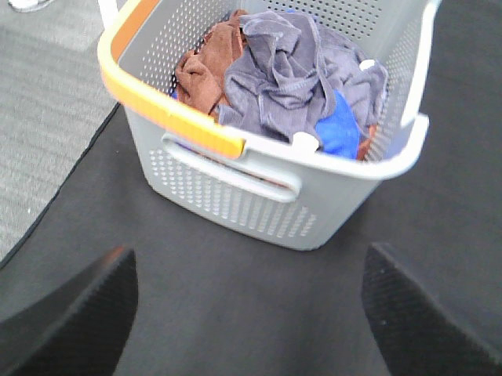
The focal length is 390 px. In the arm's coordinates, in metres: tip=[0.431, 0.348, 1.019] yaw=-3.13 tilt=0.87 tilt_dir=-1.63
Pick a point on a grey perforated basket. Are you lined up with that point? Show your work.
Grey perforated basket: pixel (283, 197)
Going straight down, the gripper lands at: (214, 347)
Offset right in the image ≈ 0.047 m
Offset up in the image ≈ 0.103 m
Image right, in the arm's axes = (cos(yaw), sin(yaw)) = (cos(-3.13), sin(-3.13)) = (-1.000, -0.012)
Image up, in the arm's axes = (-sin(yaw), cos(yaw)) = (0.012, -1.000)
Move = offset right × image right + offset up × image up = 0.047 × (-1.000, -0.012) + 0.103 × (0.012, -1.000) = (-0.046, -0.104) m
Goal = tip + move = (0.431, 0.348) + (-0.046, -0.104) = (0.385, 0.244) m
Distance to move = √((-0.046)² + (-0.104)²) = 0.114 m
Lined up (within 0.02 m)? 0.114 ≥ 0.02, so no
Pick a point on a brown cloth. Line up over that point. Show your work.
Brown cloth: pixel (201, 70)
Going straight down, the gripper lands at: (214, 347)
Offset right in the image ≈ -0.033 m
Offset up in the image ≈ 0.285 m
Image right, in the arm's axes = (cos(yaw), sin(yaw)) = (cos(-3.13), sin(-3.13)) = (-1.000, -0.012)
Image up, in the arm's axes = (-sin(yaw), cos(yaw)) = (0.012, -1.000)
Move = offset right × image right + offset up × image up = -0.033 × (-1.000, -0.012) + 0.285 × (0.012, -1.000) = (0.036, -0.285) m
Goal = tip + move = (0.431, 0.348) + (0.036, -0.285) = (0.467, 0.063) m
Distance to move = √(0.036² + (-0.285)²) = 0.287 m
Lined up before moving (within 0.02 m)? 0.287 ≥ 0.02, so no
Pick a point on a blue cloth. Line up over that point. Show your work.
Blue cloth: pixel (337, 129)
Going straight down, the gripper lands at: (214, 347)
Offset right in the image ≈ 0.126 m
Offset up in the image ≈ 0.224 m
Image right, in the arm's axes = (cos(yaw), sin(yaw)) = (cos(-3.13), sin(-3.13)) = (-1.000, -0.012)
Image up, in the arm's axes = (-sin(yaw), cos(yaw)) = (0.012, -1.000)
Move = offset right × image right + offset up × image up = 0.126 × (-1.000, -0.012) + 0.224 × (0.012, -1.000) = (-0.123, -0.226) m
Goal = tip + move = (0.431, 0.348) + (-0.123, -0.226) = (0.308, 0.122) m
Distance to move = √((-0.123)² + (-0.226)²) = 0.257 m
Lined up before moving (within 0.02 m)? 0.257 ≥ 0.02, so no
